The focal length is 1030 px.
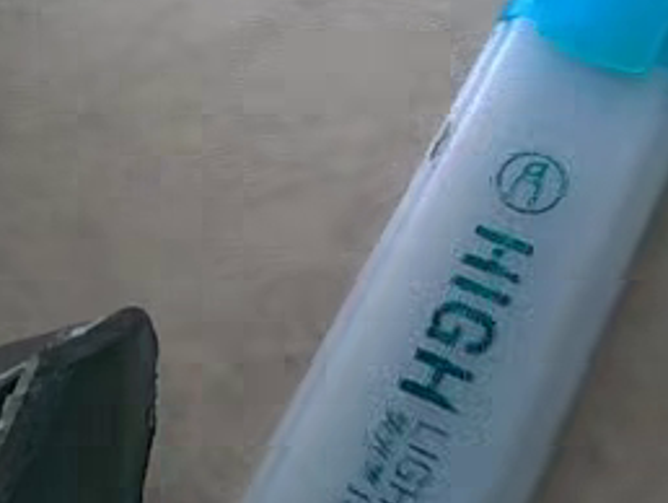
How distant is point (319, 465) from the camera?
9.3cm

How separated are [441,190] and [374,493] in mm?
31

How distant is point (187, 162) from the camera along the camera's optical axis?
0.406ft

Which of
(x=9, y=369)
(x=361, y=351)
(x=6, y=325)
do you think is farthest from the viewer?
(x=6, y=325)

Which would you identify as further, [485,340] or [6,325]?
[6,325]

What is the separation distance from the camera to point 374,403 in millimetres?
94

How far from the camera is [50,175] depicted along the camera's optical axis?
12.6cm

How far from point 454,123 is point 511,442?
0.113ft

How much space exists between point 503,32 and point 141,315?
49 mm

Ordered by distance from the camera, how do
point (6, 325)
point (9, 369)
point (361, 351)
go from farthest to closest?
1. point (6, 325)
2. point (361, 351)
3. point (9, 369)

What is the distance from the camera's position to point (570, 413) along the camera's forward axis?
0.103m

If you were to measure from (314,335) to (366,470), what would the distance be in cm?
2.3

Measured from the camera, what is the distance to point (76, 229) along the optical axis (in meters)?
0.122

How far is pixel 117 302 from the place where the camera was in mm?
117

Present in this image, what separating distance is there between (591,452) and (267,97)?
0.189ft

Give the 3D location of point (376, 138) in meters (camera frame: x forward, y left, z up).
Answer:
(0.121, -0.005, 0.013)

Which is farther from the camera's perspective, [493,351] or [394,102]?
[394,102]

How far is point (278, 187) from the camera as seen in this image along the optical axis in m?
0.120

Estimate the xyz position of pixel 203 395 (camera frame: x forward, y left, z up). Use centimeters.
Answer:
(11.0, 1.4, -1.5)

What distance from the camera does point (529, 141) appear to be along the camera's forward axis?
0.334 feet

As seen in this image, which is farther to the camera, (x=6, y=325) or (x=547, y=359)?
(x=6, y=325)

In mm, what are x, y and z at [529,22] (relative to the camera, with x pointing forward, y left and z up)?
(108, -21, 24)

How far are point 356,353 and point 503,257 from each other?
0.055 ft
